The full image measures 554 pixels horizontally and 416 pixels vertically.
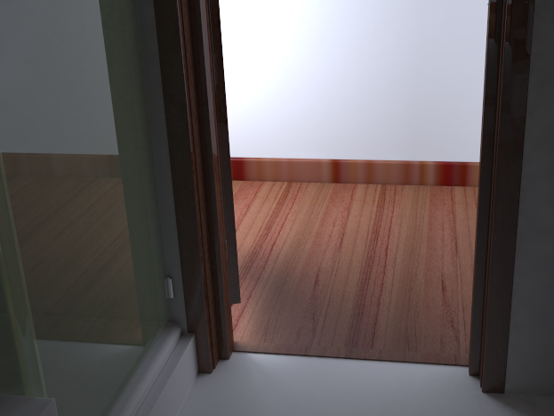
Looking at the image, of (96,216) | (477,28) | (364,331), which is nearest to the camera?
(96,216)

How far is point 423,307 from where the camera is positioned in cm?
252

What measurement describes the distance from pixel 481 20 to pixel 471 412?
1.83m

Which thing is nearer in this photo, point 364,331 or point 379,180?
point 364,331

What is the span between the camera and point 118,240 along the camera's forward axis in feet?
5.92

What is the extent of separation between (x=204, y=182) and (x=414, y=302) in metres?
0.87

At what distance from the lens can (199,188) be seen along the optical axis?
206 centimetres

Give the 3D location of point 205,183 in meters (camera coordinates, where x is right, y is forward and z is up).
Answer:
(-0.19, 2.10, 0.06)

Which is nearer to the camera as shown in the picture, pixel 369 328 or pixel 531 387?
pixel 531 387

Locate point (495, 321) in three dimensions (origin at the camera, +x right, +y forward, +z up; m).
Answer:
(0.56, 2.00, -0.29)

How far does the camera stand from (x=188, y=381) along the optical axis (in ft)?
7.09

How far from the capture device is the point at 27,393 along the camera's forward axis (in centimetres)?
142

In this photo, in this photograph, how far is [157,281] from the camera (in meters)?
2.07

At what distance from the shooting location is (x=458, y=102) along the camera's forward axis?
11.2 ft

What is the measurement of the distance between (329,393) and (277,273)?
742 mm

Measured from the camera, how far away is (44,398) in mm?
1391

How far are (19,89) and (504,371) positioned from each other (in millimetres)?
1401

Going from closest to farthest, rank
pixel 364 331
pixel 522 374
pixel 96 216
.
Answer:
pixel 96 216 → pixel 522 374 → pixel 364 331

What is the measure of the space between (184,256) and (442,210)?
1.49 metres

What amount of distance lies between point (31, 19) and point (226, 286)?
1052 mm

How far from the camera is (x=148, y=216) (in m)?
1.99

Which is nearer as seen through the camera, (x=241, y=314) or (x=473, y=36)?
(x=241, y=314)

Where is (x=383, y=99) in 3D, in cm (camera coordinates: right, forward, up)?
(47, 346, 48)
